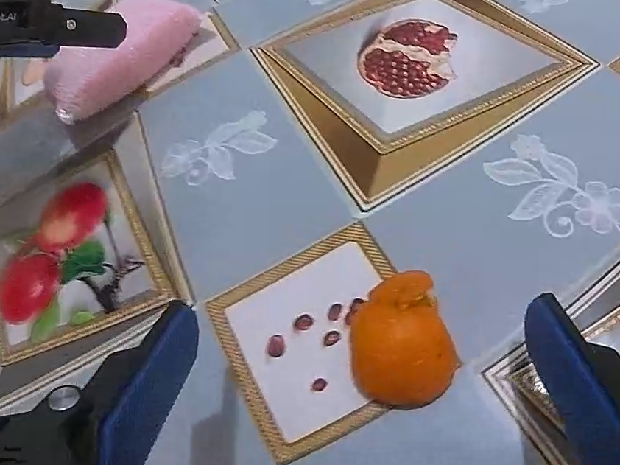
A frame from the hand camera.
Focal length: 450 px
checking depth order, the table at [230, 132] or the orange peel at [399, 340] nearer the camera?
orange peel
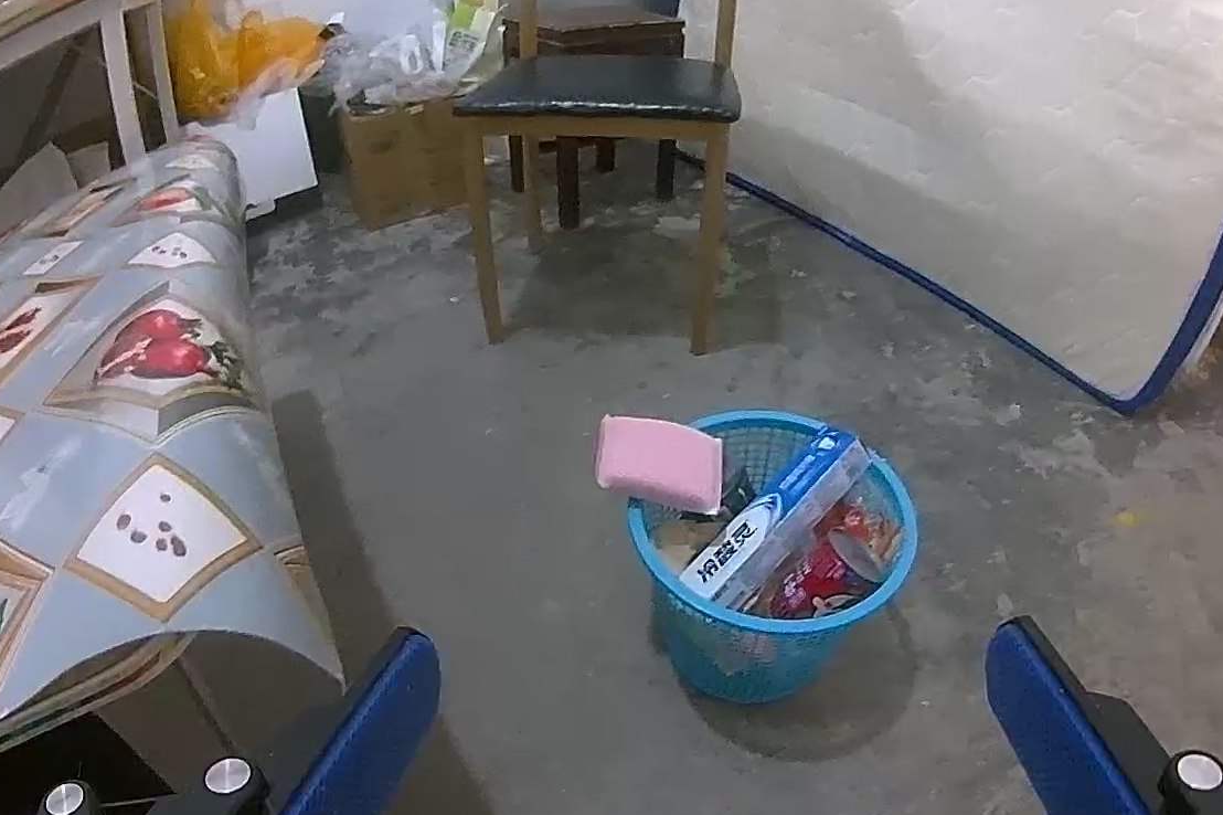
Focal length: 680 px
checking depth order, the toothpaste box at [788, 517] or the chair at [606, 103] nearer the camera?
toothpaste box
